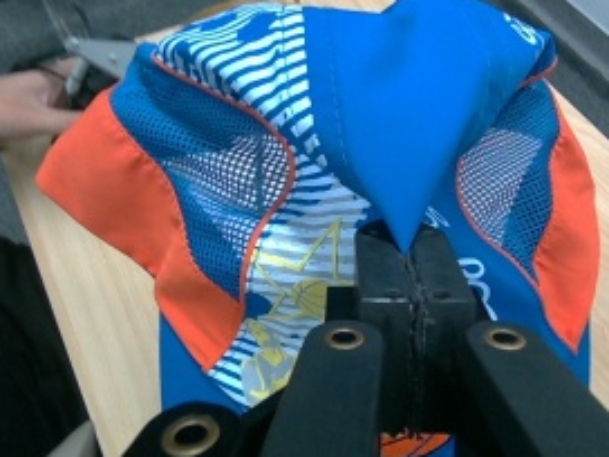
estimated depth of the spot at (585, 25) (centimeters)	147.2
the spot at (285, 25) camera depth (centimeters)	12.0
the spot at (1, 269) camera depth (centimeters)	51.3
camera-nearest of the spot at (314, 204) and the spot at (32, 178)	spot at (314, 204)
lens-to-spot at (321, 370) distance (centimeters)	6.5
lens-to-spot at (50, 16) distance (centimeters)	154.6
